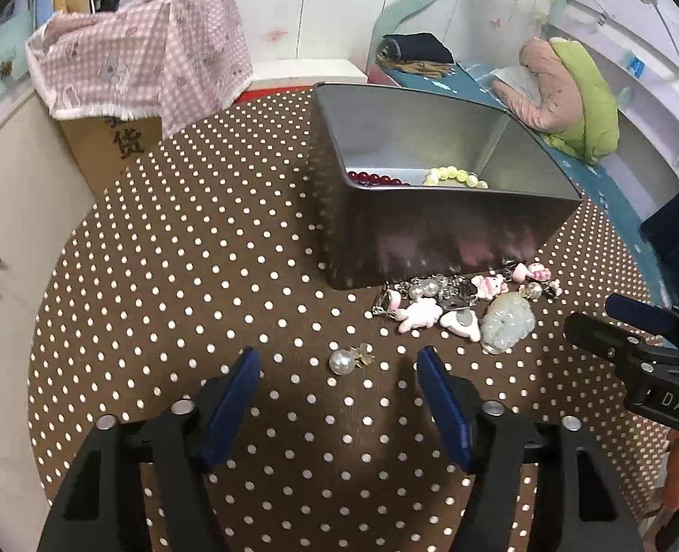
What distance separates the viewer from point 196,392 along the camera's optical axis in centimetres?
11.2

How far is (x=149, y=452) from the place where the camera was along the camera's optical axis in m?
0.056

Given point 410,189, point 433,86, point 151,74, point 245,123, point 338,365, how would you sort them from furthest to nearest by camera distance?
point 433,86, point 151,74, point 245,123, point 338,365, point 410,189

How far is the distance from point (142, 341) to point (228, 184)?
116mm

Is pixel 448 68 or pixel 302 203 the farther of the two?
pixel 448 68

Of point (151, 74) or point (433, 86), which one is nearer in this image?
point (151, 74)

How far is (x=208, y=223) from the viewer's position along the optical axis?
161 mm

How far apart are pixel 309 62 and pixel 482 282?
145.8cm

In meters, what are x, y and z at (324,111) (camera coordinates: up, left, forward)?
(0.073, 0.007, 0.113)

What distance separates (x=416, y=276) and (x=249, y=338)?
90 millimetres

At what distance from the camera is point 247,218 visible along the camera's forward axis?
0.166 m

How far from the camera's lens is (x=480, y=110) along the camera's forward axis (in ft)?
0.525

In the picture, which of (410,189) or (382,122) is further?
(382,122)

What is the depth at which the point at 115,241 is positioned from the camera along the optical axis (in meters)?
0.147

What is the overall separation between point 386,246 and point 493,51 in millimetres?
1989

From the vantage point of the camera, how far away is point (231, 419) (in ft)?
0.252

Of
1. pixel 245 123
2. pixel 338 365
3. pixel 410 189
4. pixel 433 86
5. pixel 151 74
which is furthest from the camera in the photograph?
pixel 433 86

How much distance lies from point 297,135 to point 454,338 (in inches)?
7.59

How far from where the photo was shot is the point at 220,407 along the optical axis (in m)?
0.072

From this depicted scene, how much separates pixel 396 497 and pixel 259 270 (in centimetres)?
13.2

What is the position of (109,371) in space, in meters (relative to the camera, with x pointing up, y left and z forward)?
(-0.049, 0.119, 0.107)

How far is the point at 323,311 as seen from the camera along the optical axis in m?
0.141

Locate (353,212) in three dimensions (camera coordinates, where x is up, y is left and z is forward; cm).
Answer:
(2.3, -0.5, 10.3)
